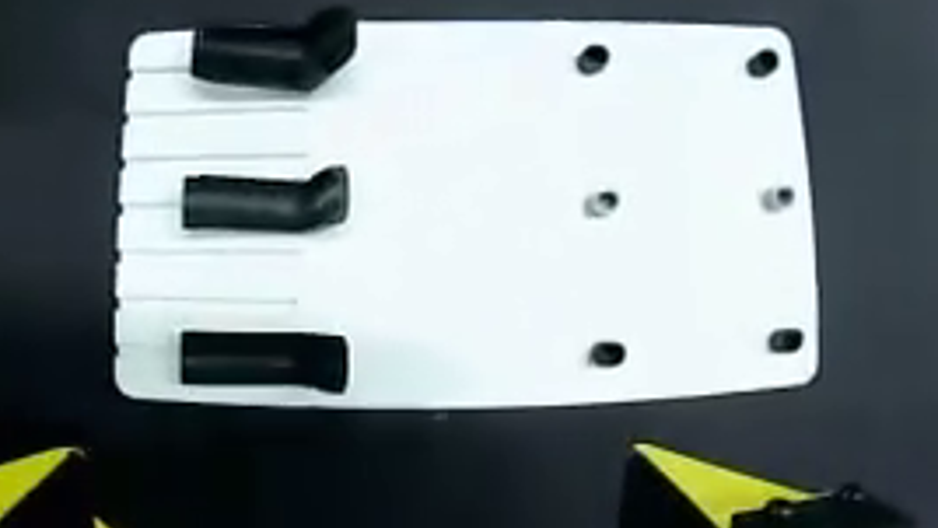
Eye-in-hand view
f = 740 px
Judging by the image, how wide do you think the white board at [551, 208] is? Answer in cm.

It's about 15.6 cm across.

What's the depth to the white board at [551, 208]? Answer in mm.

292 mm or so.

